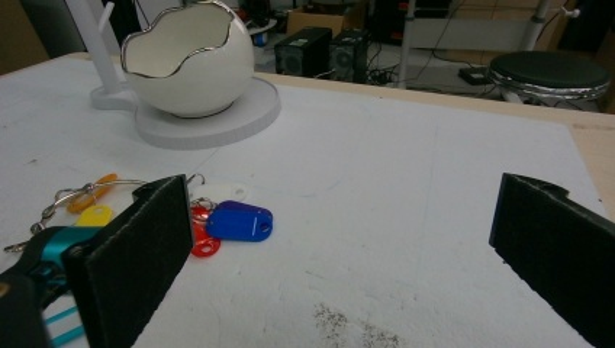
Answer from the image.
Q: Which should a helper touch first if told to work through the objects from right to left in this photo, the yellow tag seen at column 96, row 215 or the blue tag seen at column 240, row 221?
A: the blue tag
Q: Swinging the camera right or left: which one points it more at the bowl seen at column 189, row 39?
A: left
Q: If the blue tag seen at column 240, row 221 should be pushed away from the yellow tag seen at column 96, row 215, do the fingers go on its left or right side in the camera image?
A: left
